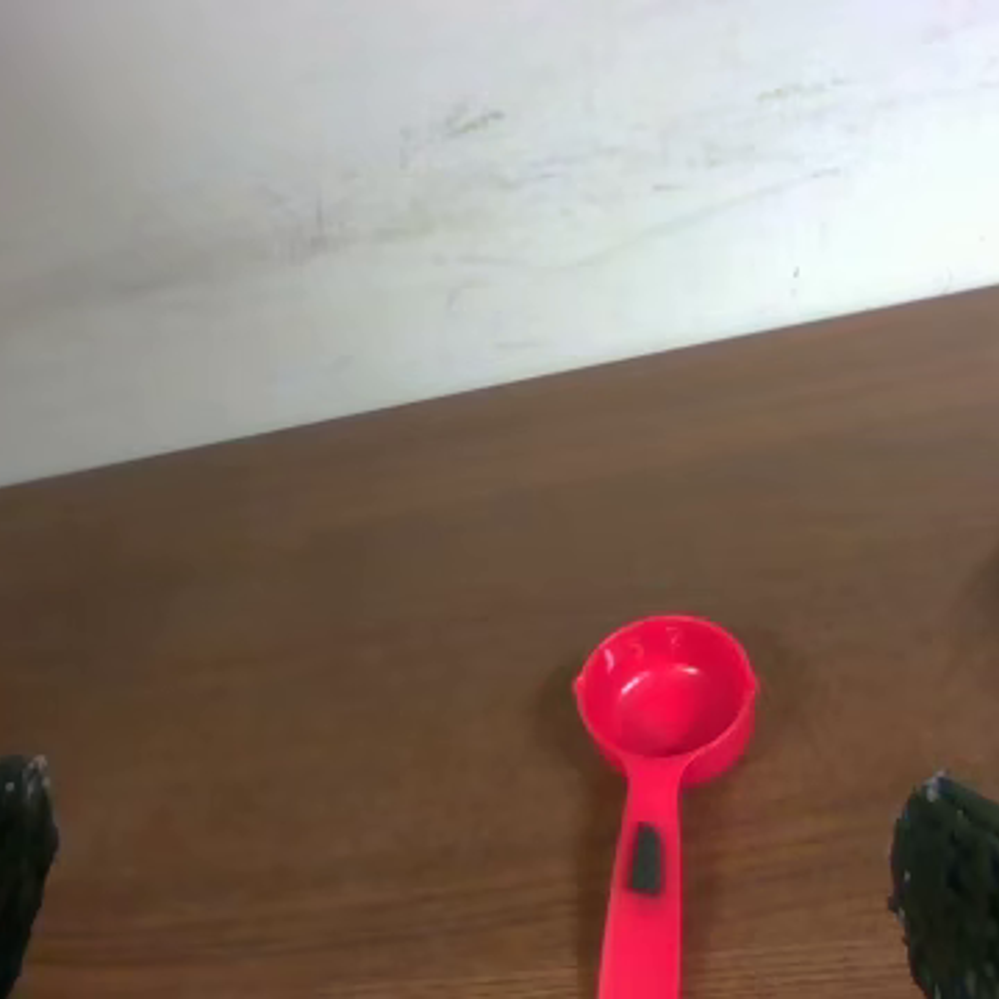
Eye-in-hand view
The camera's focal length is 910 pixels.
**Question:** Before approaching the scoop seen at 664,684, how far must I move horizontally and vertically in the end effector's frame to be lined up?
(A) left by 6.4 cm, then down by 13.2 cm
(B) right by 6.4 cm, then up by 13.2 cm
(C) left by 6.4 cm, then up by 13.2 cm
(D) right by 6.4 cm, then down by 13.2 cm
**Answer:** D

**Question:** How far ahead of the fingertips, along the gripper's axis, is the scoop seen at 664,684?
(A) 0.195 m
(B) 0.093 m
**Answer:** A

